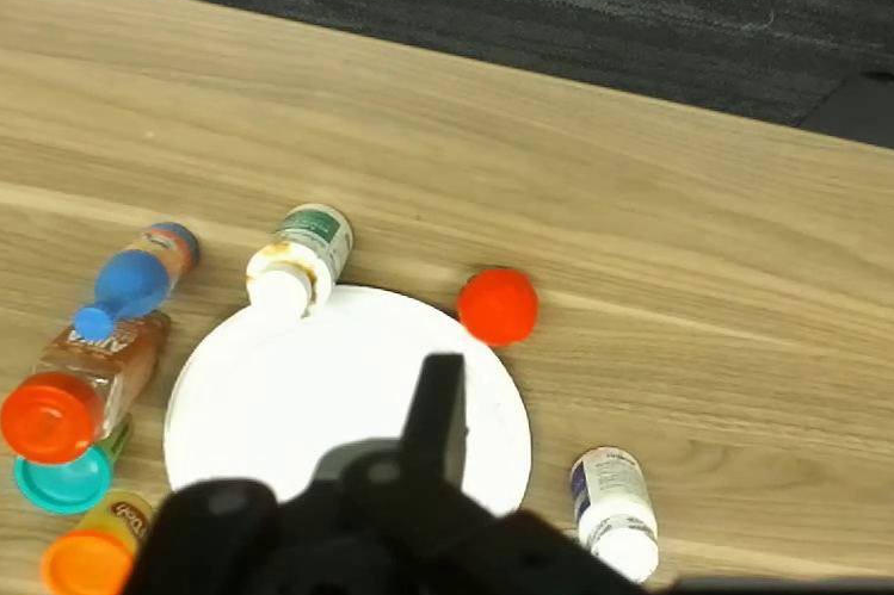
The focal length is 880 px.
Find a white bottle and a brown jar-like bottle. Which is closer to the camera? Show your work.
White bottle: pixel (615, 518), depth ≈ 49.7 cm
Brown jar-like bottle: pixel (63, 410), depth ≈ 42.0 cm
Comparison: 42.0 < 49.7
Closer: brown jar-like bottle
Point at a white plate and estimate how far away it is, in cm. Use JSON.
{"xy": [291, 389], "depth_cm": 53.7}
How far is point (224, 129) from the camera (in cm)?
48.7
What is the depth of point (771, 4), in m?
1.366
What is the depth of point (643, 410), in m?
0.556
